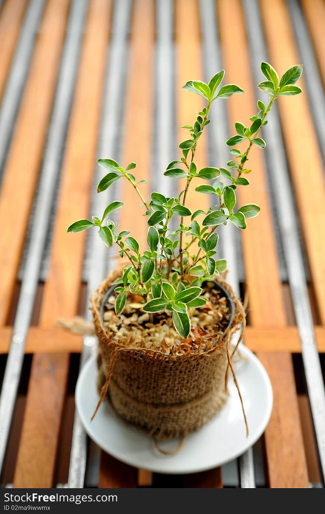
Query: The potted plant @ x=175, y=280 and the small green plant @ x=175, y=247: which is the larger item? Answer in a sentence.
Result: my pick is the potted plant
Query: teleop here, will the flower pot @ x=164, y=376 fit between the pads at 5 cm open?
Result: no
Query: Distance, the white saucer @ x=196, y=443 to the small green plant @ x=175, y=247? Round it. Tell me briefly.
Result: About 15 cm apart.
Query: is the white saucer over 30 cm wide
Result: no
